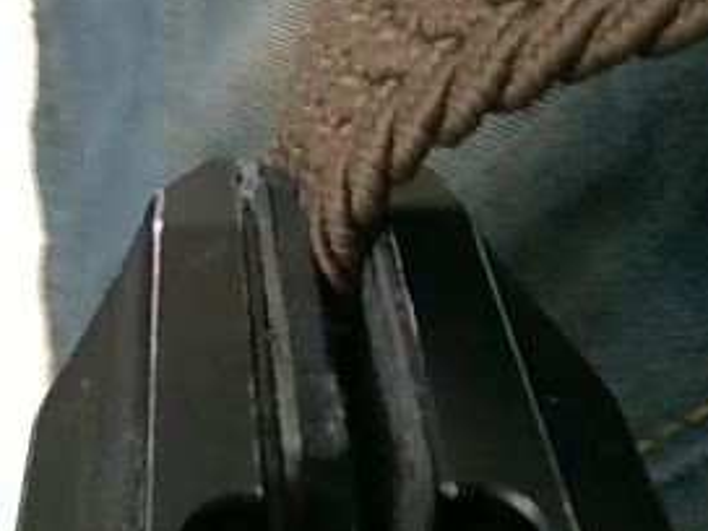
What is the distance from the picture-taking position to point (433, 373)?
0.066 m

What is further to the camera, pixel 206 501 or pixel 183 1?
pixel 183 1

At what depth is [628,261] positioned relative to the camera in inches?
4.20

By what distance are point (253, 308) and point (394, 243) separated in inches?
0.45

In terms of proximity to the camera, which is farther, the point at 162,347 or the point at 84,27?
the point at 84,27

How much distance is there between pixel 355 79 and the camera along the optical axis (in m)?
0.073

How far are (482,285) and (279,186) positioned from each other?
1.8 centimetres

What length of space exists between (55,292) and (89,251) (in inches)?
0.85

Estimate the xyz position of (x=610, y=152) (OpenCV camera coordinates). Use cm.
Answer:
(2.6, -1.2, 10.8)

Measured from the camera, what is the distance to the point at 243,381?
0.064m

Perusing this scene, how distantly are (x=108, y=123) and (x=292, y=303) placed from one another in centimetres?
18.1

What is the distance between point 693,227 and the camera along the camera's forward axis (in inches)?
4.03

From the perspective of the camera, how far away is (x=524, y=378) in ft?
0.220

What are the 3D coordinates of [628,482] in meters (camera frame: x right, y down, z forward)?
(0.016, 0.013, 0.064)

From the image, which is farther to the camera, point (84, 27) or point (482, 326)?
point (84, 27)

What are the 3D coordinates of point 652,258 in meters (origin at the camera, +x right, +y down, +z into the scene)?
(0.029, -0.001, 0.105)

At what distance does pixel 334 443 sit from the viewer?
0.205ft

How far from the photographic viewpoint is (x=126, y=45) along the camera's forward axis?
9.29 inches

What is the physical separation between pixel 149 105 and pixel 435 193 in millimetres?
153

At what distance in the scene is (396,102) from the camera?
0.229 feet
